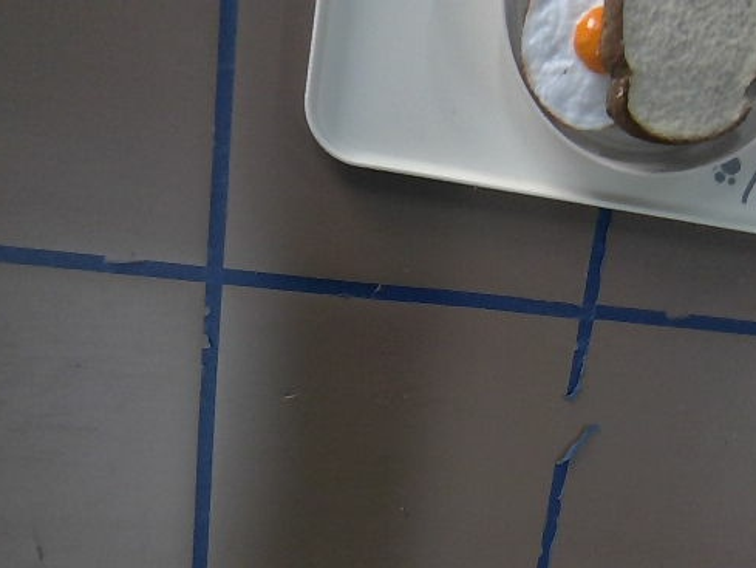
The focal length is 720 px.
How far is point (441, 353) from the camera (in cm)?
46.6
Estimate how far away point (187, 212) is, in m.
0.431
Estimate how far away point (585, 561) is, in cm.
51.4
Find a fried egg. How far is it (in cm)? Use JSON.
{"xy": [566, 76], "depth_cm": 41.7}
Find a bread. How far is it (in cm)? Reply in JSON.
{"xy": [682, 61], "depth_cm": 40.4}
